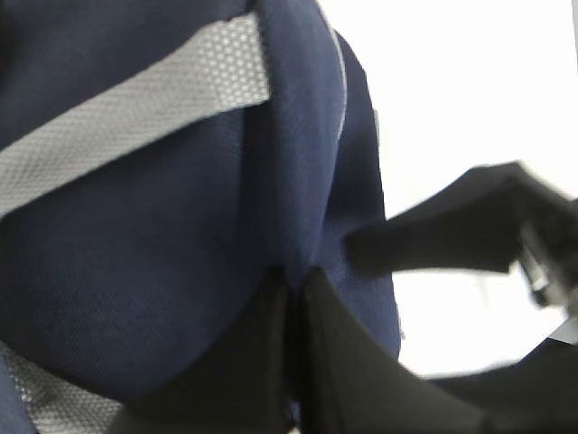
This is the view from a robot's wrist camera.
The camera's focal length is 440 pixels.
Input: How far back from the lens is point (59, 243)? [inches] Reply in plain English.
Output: Measured from the camera, point (59, 243) is 4.7 inches away.
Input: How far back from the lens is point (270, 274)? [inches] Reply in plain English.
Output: Measured from the camera, point (270, 274) is 4.4 inches away.
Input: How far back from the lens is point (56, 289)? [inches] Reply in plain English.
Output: Measured from the camera, point (56, 289) is 4.8 inches away.
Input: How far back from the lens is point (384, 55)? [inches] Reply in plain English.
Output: Measured from the camera, point (384, 55) is 18.1 inches away.
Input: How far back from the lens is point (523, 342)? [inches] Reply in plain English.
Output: Measured from the camera, point (523, 342) is 24.5 inches away.
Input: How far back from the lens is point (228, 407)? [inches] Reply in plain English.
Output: Measured from the camera, point (228, 407) is 2.3 inches away.
